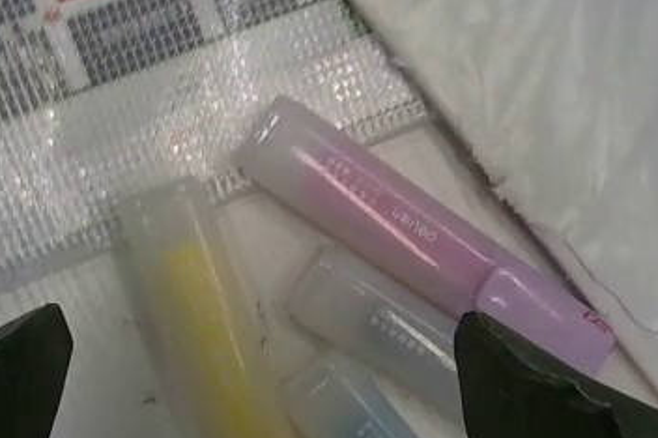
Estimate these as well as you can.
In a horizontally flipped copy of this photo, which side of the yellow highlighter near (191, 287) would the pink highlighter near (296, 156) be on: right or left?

Left

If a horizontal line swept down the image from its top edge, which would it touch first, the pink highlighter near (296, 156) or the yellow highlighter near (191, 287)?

The pink highlighter

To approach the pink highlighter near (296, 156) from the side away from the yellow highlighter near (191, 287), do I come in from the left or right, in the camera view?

Right

